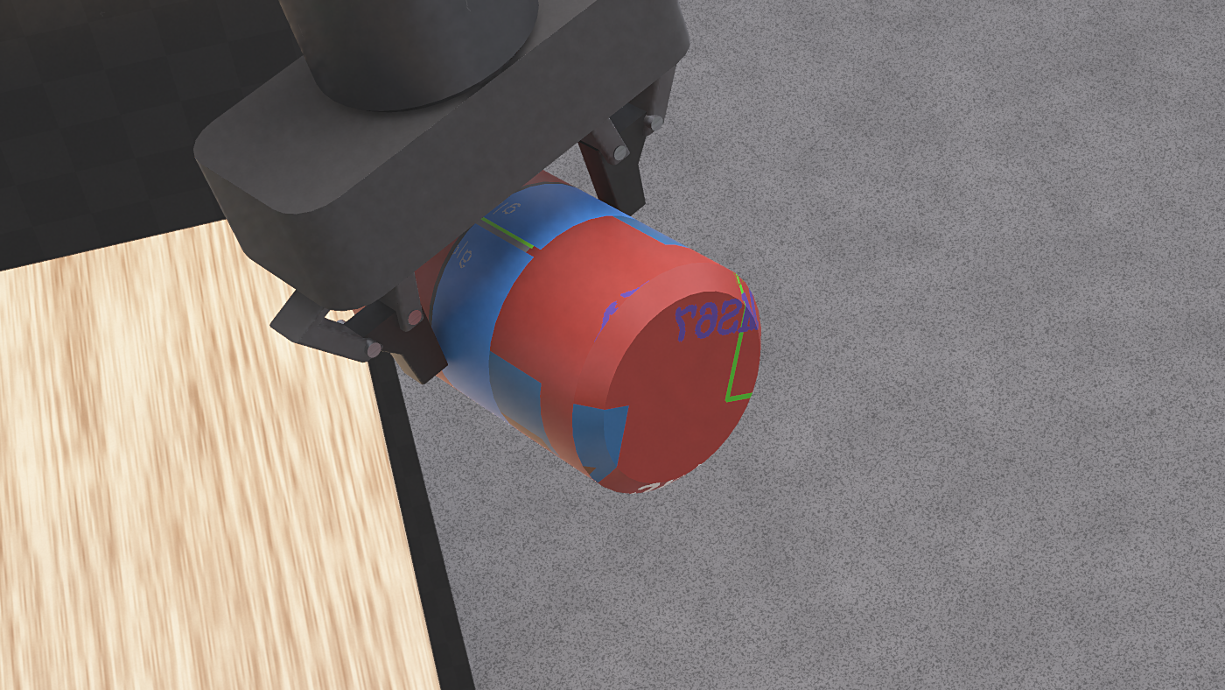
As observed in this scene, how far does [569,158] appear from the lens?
81.52 inches

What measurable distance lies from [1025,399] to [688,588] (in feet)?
1.050

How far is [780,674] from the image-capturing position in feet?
5.589

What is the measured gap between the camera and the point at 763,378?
1.887 m

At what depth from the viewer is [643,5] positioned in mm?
621

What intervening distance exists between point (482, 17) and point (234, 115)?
0.079 metres

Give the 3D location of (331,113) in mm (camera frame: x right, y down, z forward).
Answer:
(-74, -61, 605)

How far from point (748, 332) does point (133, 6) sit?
2.049 feet

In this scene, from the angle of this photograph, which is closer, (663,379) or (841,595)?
(663,379)

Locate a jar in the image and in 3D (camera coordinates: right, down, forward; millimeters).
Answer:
[594,334], at (-5, -3, 614)

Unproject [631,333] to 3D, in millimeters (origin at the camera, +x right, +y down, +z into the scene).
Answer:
(5, -3, 614)

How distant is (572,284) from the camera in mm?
626

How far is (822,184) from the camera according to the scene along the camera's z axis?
2.022 metres

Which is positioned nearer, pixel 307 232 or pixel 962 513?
pixel 307 232

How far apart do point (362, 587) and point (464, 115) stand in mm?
418

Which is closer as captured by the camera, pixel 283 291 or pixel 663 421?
pixel 663 421

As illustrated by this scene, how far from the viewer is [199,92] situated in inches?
48.30

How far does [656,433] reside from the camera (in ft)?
2.084
